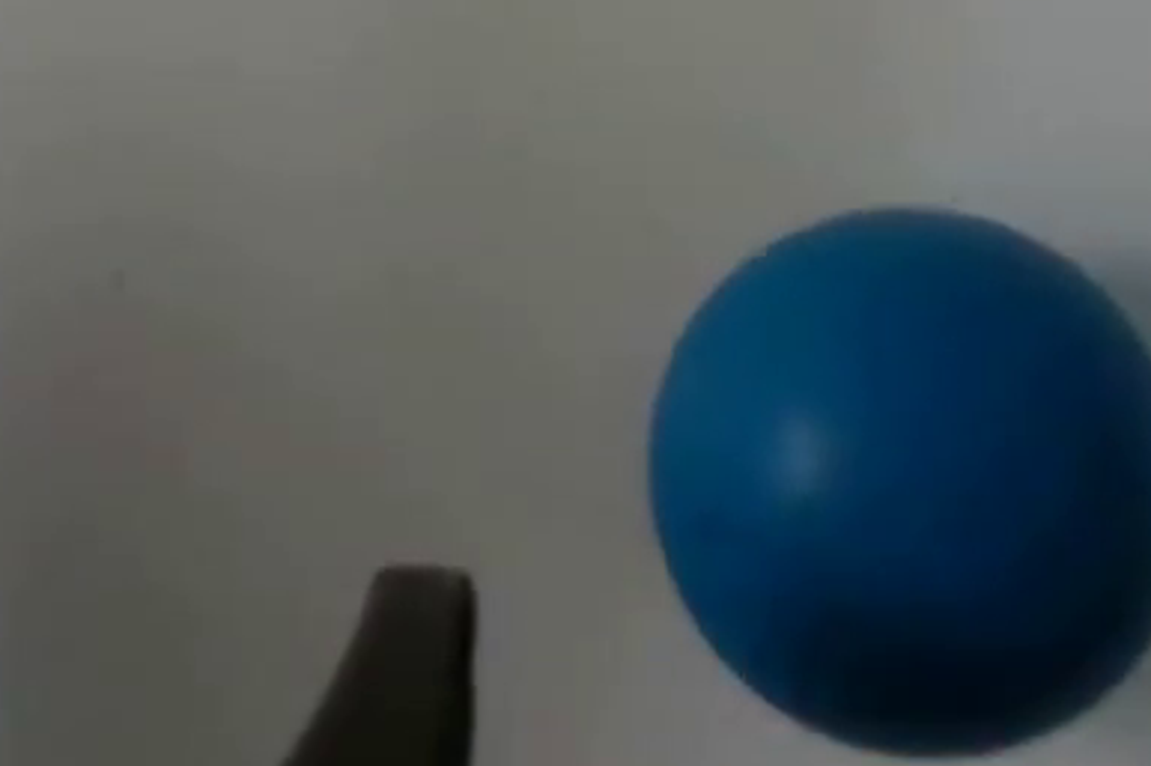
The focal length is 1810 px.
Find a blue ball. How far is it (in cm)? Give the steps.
Position in the image: (919, 481)
Opposite edges: (919, 210), (919, 755)
Size in pixels = 755 - 210 = 545 px
Actual size: about 4.3 cm
Distance from the camera = focal length * actual size / size in pixels = 1810 * 4.3 / 545 = 14.3 cm
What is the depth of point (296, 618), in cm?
18.0
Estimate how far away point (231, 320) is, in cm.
17.9
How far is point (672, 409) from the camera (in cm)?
14.9
